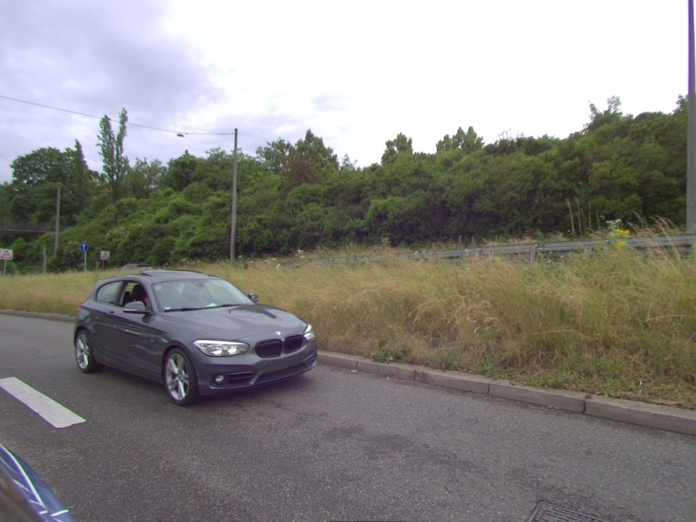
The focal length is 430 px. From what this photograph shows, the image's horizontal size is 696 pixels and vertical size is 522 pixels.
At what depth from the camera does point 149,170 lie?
257 ft

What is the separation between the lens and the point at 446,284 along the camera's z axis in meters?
7.98

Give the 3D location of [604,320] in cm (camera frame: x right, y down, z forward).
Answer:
(305, 69, 501)

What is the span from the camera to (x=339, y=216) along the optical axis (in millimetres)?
31797

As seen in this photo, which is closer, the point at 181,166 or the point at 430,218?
the point at 430,218

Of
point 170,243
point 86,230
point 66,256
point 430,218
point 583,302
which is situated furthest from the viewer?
point 86,230

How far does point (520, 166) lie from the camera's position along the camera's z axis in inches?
1015

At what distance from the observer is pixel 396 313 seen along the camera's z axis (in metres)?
7.23

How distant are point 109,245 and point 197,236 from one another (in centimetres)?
1496

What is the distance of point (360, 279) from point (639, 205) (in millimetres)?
17120

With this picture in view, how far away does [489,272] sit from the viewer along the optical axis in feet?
22.5

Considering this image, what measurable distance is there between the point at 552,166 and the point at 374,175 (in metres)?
15.4

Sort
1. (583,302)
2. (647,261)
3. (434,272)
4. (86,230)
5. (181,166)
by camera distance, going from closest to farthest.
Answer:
(583,302), (647,261), (434,272), (86,230), (181,166)

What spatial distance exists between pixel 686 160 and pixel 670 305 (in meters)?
18.1

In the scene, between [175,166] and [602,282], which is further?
[175,166]

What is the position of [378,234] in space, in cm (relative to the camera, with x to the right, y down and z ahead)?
(203, -168, 2867)

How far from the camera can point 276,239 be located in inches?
1317

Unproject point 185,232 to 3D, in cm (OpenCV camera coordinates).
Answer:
(-1593, -279, 4360)

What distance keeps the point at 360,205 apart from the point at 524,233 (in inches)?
491

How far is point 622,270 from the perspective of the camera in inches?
259

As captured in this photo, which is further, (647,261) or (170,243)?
(170,243)

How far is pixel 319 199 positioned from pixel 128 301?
29838 millimetres

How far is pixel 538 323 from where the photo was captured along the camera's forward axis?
557cm
